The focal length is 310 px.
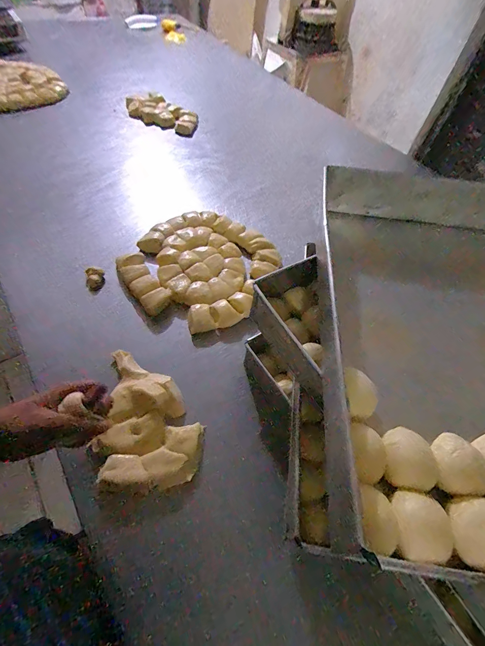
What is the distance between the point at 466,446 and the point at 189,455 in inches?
11.97

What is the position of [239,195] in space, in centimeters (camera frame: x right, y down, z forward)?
(-0.9, -33.4, 81.1)

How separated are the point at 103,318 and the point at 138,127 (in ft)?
2.545

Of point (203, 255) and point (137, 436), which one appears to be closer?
point (137, 436)

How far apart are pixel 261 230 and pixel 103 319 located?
1.390 ft

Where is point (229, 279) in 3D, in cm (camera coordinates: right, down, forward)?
(-2.6, -8.3, 59.3)

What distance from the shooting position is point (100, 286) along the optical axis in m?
0.583

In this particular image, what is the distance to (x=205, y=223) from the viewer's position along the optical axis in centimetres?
68.0

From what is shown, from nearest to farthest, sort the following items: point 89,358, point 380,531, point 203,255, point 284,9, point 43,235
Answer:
point 380,531 < point 89,358 < point 203,255 < point 43,235 < point 284,9

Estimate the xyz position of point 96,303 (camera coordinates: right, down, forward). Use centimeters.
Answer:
(-26.1, -3.4, 55.5)

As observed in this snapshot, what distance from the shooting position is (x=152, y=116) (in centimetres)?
101.2

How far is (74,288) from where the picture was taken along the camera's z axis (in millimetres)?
570

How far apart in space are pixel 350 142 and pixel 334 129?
0.063 metres

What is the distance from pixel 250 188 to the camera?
2.685ft

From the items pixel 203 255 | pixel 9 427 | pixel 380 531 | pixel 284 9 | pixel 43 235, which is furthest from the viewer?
pixel 284 9

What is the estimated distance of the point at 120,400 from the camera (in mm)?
434

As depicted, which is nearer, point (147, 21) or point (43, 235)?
point (43, 235)

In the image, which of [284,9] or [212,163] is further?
[284,9]

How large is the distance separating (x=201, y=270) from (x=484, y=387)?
0.520 metres

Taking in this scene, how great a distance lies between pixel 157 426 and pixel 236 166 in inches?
28.05

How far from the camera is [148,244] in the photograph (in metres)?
0.640

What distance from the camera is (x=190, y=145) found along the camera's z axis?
924 millimetres

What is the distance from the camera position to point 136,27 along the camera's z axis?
162.0cm
